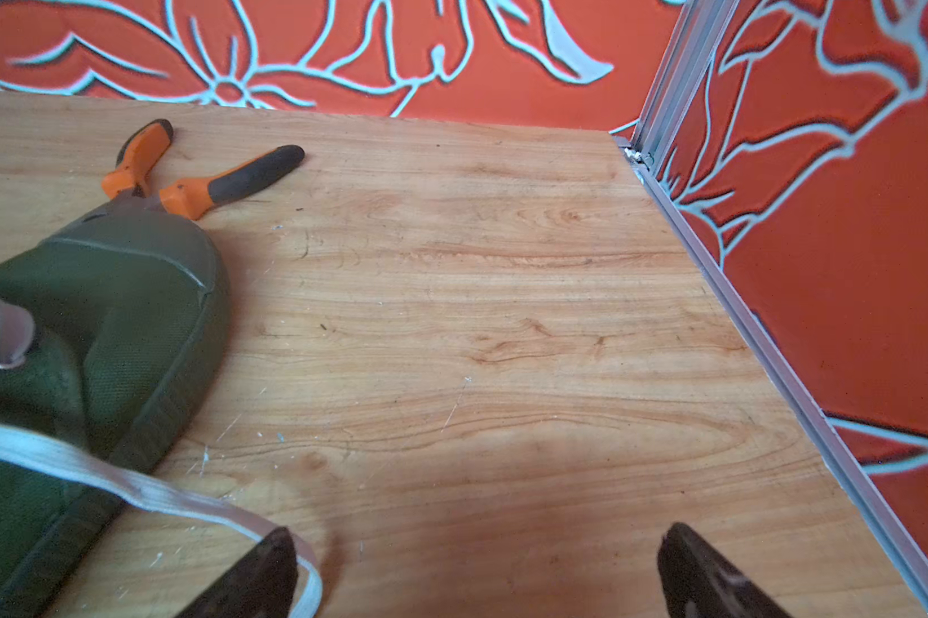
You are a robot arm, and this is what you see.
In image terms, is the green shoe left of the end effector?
Yes.
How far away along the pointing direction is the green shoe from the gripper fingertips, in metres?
Roughly 0.09 metres.
